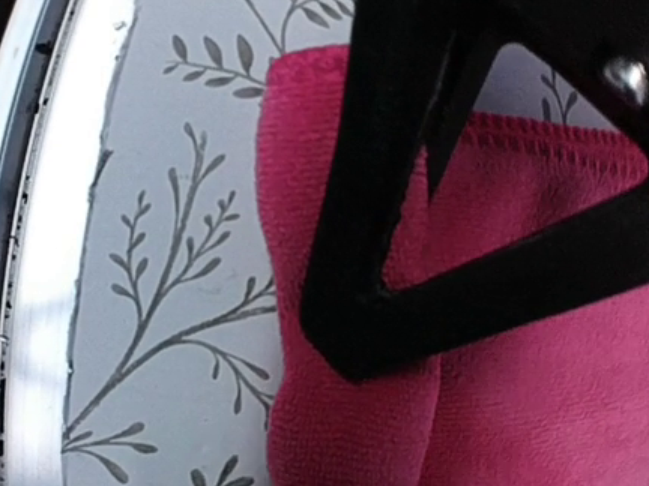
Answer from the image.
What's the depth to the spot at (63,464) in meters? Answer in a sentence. Looking through the camera, the spot at (63,464) is about 0.088 meters away.
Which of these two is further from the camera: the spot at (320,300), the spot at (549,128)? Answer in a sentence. Of the spot at (320,300) and the spot at (549,128), the more distant from the viewpoint is the spot at (549,128).
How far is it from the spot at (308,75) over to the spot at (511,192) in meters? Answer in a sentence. The distance from the spot at (308,75) to the spot at (511,192) is 0.054 meters.
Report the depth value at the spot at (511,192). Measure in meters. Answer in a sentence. Looking through the camera, the spot at (511,192) is about 0.108 meters away.
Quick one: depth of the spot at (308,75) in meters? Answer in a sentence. The range from the camera to the spot at (308,75) is 0.080 meters.
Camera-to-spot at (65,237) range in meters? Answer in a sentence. The scene depth at the spot at (65,237) is 0.094 meters.
